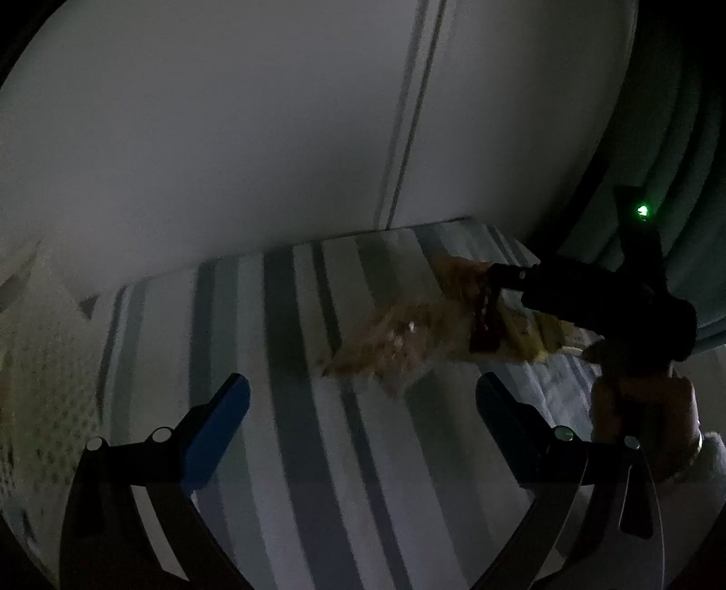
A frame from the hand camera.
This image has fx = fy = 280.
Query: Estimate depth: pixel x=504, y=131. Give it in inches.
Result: 10.2 in.
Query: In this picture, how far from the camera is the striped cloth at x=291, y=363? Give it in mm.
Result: 183 mm.
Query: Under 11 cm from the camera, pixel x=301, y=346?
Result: No.
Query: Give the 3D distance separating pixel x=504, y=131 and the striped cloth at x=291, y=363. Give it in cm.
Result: 33.7 cm.
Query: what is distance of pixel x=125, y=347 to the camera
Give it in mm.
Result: 165 mm.
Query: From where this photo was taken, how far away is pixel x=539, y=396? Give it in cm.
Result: 17.6 cm.
